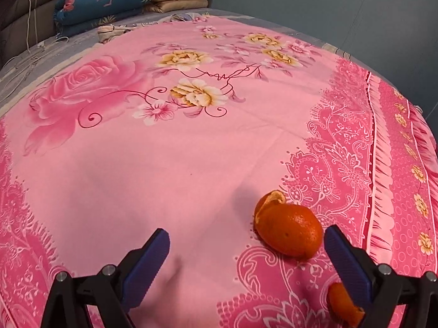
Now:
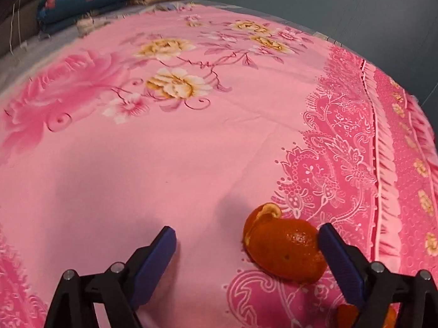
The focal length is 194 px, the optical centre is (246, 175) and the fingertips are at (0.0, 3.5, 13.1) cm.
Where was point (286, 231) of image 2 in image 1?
[288, 213]
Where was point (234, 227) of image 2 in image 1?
[245, 212]
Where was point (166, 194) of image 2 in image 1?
[187, 184]
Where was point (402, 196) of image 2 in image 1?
[396, 197]
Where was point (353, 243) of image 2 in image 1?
[346, 234]
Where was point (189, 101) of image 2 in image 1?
[209, 109]
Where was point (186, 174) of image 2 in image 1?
[205, 169]
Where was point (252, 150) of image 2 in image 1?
[261, 152]
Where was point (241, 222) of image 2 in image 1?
[252, 206]
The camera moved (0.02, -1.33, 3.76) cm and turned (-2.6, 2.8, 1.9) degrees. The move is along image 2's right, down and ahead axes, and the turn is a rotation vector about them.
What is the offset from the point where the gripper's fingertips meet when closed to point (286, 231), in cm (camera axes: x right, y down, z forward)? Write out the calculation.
Match in image 1: (288, 213)
Lens distortion: small
With the camera's turn undone = (288, 213) rotated by (2.6, -2.8, -1.9) degrees = (279, 202)
Disparity in y = 202 - 231 = -29 px
Pixels from centre = 202 - 175 = 27 px
Depth = (focal length * move down - pixels from centre * move ahead) / disparity = (194 * (-1.33) - 27 * 3.76) / (-29) = (-258.02 - 101.52) / (-29) = -359.54 / (-29) = 12.4 cm
Right of the camera ~ 2.7 cm
Down from the camera ~ 3.7 cm
From the fingertips = (right, down, depth) - fingertips = (2.7, 3.7, 12.4) - (0.0, 3.5, 13.1) = (2.7, 0.2, -0.7) cm
Between the fingers? maybe
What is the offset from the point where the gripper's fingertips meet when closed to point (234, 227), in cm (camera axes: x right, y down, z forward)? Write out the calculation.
Match in image 1: (245, 212)
Lens distortion: small
With the camera's turn undone = (245, 212) rotated by (2.6, -2.8, -1.9) degrees = (237, 203)
Disparity in y = 203 - 227 = -24 px
Pixels from centre = 203 - 175 = 28 px
Depth = (focal length * move down - pixels from centre * move ahead) / disparity = (194 * (-1.33) - 28 * 3.76) / (-24) = (-258.02 - 105.28) / (-24) = -363.3 / (-24) = 15.1 cm
Right of the camera ~ -0.9 cm
Down from the camera ~ 4.2 cm
From the fingertips = (right, down, depth) - fingertips = (-0.9, 4.2, 15.1) - (0.0, 3.5, 13.1) = (-0.9, 0.7, 2.0) cm
Between the fingers? no
